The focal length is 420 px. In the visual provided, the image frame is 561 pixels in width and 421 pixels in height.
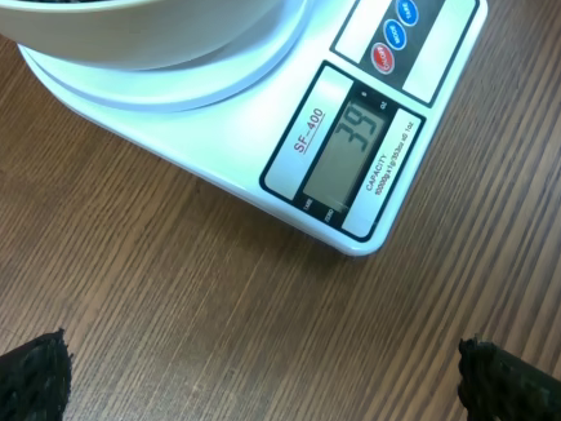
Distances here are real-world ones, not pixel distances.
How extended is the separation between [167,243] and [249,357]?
0.065 metres

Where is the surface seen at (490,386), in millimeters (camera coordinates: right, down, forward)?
(44, 37, 87)

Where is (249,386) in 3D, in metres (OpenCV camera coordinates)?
(-0.014, 0.079, 0.188)

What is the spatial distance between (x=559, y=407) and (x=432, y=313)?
0.442 feet

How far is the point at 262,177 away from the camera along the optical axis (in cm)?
18.2

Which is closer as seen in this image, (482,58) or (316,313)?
(316,313)

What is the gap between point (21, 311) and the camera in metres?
0.189

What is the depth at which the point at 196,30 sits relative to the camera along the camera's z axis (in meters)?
0.128

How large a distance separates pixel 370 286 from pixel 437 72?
0.351 ft

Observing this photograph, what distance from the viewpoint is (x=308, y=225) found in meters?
0.182

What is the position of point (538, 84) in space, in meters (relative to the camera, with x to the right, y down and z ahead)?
(0.137, -0.067, 0.223)

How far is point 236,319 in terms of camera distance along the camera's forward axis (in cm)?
19.3

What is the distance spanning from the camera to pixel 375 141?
0.193 meters

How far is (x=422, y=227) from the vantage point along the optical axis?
8.08 inches

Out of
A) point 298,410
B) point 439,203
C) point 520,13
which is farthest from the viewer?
point 520,13

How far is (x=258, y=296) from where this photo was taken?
0.641ft

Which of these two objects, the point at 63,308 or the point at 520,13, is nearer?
the point at 63,308

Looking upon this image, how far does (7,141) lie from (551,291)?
0.907ft

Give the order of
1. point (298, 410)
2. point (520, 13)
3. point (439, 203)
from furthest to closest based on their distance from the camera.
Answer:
point (520, 13)
point (439, 203)
point (298, 410)

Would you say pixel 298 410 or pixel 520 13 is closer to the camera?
pixel 298 410

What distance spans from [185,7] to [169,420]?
166mm

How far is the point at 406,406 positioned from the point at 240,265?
9.9cm

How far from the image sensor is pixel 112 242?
0.197 metres
